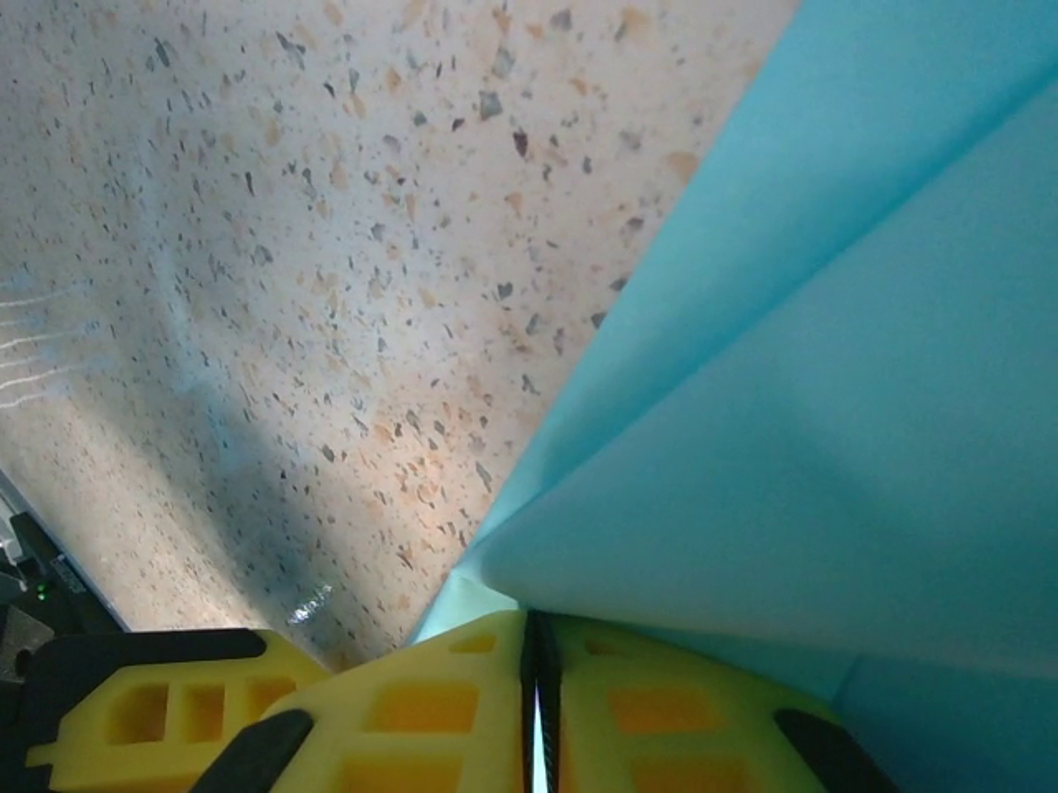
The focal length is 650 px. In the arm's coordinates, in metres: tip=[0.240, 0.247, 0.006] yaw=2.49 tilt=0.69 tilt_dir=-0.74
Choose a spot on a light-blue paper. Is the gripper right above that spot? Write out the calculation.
Light-blue paper: pixel (787, 471)
Spot straight below the gripper: (547, 638)
Offset right in the image ≈ 0.030 m
Offset up in the image ≈ 0.039 m
Image right, in the arm's axes = (cos(yaw), sin(yaw)) = (cos(2.49), sin(2.49)) = (-0.795, 0.606)
Image up, in the arm's axes = (-sin(yaw), cos(yaw)) = (-0.606, -0.795)
Move = offset right × image right + offset up × image up = 0.030 × (-0.795, 0.606) + 0.039 × (-0.606, -0.795) = (-0.047, -0.013) m
Target = tip + move = (0.240, 0.247) + (-0.047, -0.013) = (0.193, 0.234) m
Length of the move = √((-0.047)² + (-0.013)²) = 0.049 m
Lined up (within 0.02 m)? 0.049 ≥ 0.02, so no
